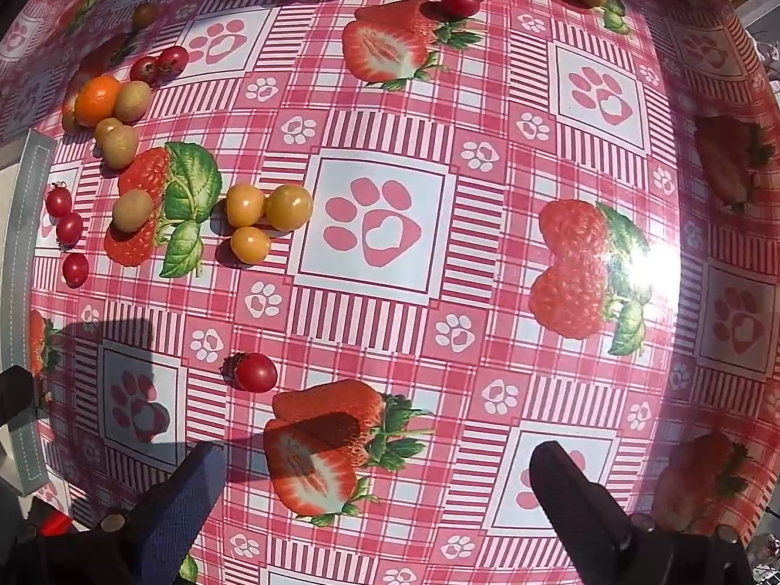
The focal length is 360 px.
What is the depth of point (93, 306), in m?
0.22
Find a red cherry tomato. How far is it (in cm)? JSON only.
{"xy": [256, 375], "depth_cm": 20.0}
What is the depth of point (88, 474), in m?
0.23
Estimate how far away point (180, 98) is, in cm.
20.0
